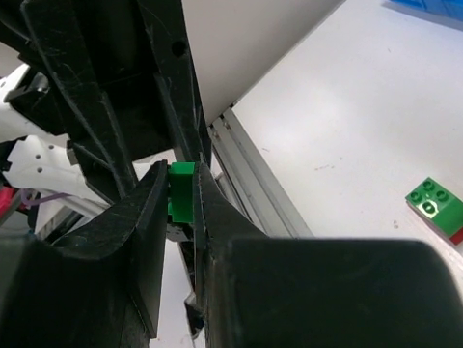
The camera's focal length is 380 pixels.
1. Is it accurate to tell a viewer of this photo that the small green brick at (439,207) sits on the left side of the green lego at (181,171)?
no
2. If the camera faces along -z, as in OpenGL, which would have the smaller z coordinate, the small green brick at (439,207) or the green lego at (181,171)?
the small green brick
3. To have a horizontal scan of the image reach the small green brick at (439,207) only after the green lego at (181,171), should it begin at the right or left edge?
left
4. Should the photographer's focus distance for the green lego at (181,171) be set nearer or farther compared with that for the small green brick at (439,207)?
nearer
